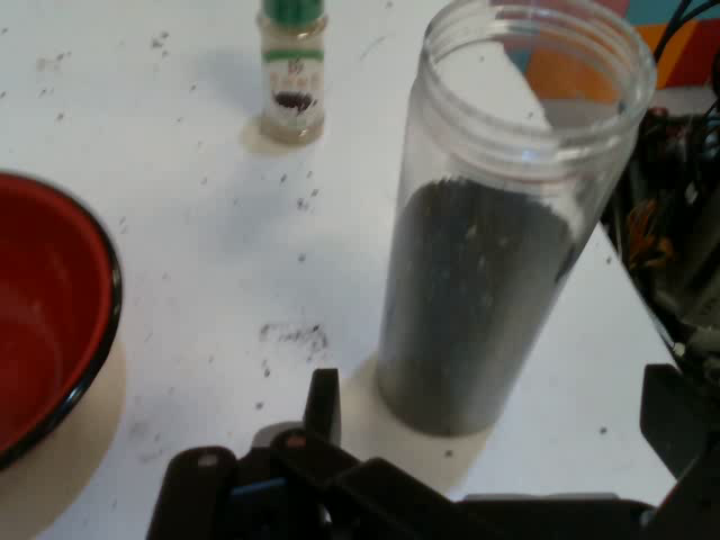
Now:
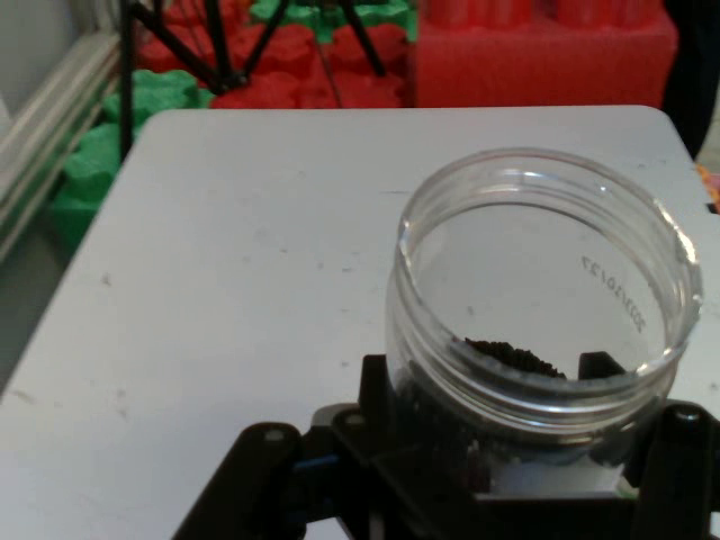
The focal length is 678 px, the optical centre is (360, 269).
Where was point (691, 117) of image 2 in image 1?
out of view
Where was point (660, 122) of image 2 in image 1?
out of view
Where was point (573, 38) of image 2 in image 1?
out of view
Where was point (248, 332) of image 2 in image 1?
out of view
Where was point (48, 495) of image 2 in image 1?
out of view
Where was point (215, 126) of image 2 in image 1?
out of view
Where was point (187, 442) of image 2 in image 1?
out of view
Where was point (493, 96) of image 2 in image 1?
out of view
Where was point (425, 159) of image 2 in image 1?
out of view
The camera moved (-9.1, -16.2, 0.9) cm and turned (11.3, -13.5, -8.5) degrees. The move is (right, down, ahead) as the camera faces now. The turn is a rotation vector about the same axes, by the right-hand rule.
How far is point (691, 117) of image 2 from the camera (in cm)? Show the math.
Same point in image 1: out of view, so can't triangulate
Depth ≈ 106.9 cm
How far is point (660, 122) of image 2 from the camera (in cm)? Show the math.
Same point in image 1: out of view, so can't triangulate
Depth ≈ 74.3 cm
